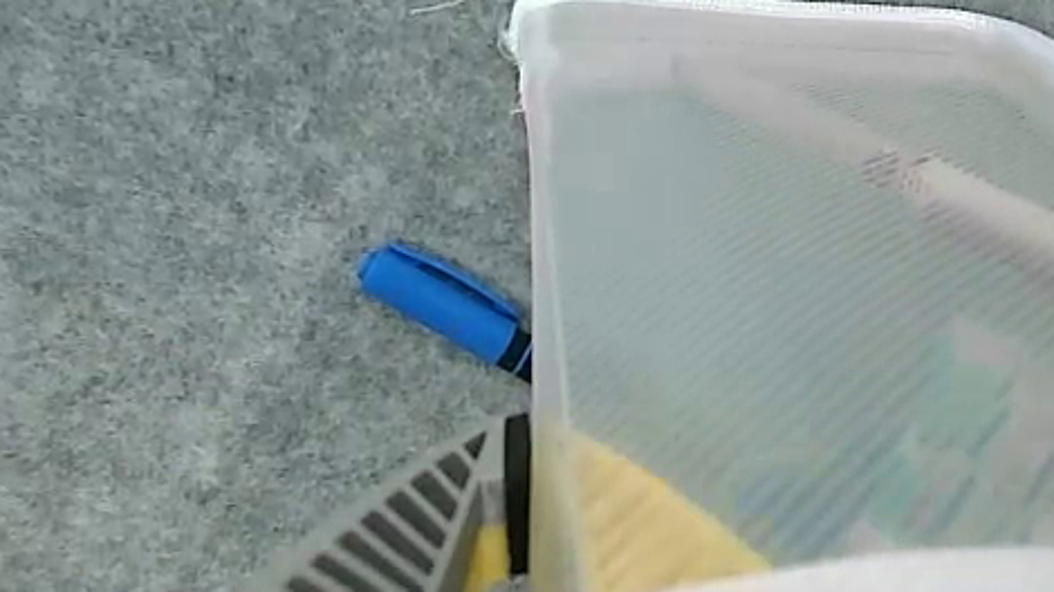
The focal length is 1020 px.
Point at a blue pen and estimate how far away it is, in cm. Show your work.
Position in the image: (440, 301)
Edge pixels: (437, 333), (470, 274)
Size in the image = sqrt((470 - 437)**2 + (333 - 274)**2) = 68 px
Physical size ~ 1.6 cm
Distance from the camera = focal length * physical size / size in the image = 1020 * 1.6 / 68 = 24.0 cm
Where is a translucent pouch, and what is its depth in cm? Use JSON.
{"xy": [864, 301], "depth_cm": 18.7}
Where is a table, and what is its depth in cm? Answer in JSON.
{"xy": [149, 30], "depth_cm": 23.1}
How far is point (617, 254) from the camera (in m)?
0.18
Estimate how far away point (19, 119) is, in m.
0.23
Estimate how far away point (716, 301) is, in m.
0.18
